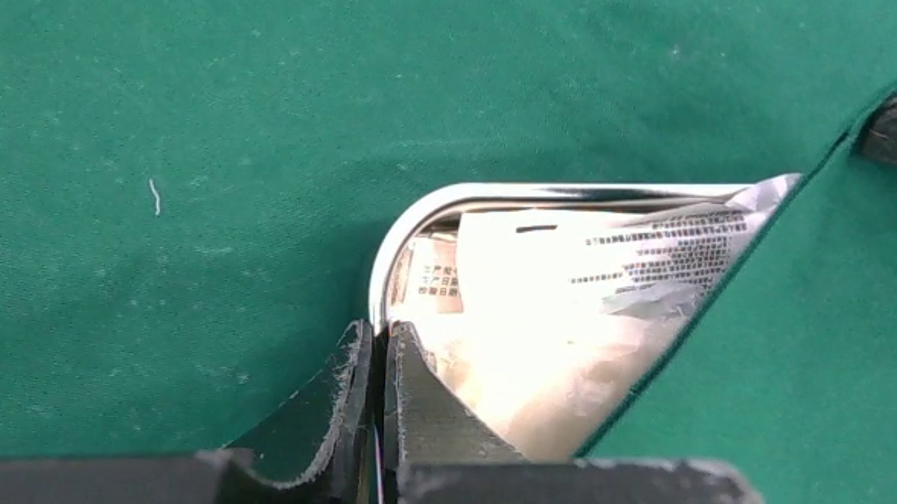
> What is the lateral distance, with direction, from the gripper tips to the green cloth at pixel x=306, y=44 (cm)? A rough figure will do. Number only. Use signs: + is right.
-3
> What advance is still needed to bring the fingertips level with the green cloth at pixel x=306, y=44 (cm)? A rough figure will do. Number only.
9
